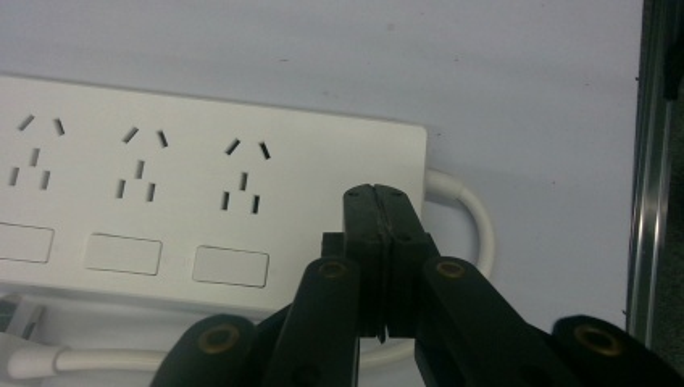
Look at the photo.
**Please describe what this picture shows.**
A black gripper with closed jaws is positioned over a white power strip with a white cable, which rests on a pale surface with a metal rail along its right edge.

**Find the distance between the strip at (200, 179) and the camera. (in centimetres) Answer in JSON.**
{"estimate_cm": 14.5}

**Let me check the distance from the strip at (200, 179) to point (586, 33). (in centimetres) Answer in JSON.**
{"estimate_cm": 21.2}

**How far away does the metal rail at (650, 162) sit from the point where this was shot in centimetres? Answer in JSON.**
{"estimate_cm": 18.0}

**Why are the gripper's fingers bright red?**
The gripper's fingers are black, not bright red.

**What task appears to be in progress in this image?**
Manipulating a power strip

